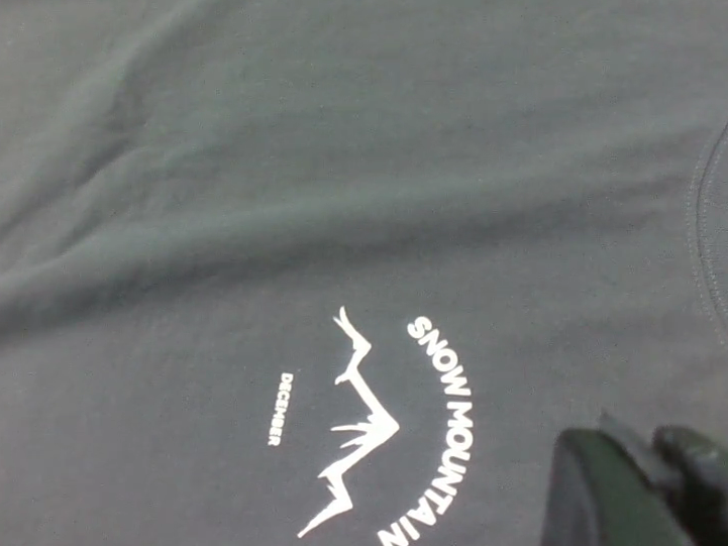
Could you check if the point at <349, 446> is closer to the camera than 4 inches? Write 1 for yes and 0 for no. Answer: 0
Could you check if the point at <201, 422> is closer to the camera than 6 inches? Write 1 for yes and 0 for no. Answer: 0
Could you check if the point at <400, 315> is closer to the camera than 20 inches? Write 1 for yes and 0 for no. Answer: 1
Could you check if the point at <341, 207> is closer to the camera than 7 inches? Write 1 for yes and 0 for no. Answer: 0
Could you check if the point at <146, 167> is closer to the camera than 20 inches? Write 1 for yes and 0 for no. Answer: 1
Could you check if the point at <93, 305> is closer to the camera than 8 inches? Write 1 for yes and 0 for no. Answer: 0
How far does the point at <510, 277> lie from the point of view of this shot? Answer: 10.9 inches.
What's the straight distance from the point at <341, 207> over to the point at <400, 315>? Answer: 1.6 inches.
